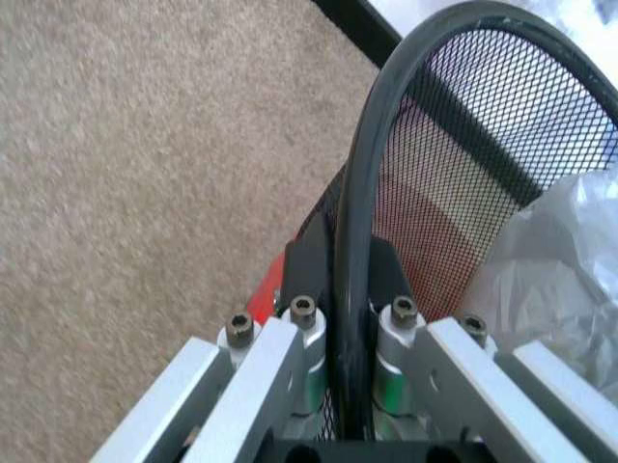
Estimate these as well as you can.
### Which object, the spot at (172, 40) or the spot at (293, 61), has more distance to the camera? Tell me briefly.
Farther: the spot at (293, 61)

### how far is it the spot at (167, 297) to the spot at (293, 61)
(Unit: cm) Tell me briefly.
It comes to 26.5 cm.

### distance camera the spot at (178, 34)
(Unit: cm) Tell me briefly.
About 34.0 cm.

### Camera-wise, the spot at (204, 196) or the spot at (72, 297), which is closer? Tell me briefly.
The spot at (72, 297) is the nearer one.

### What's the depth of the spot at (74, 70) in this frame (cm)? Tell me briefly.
28.9 cm from the camera.

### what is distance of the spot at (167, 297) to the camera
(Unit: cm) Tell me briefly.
It's 30.4 cm away.

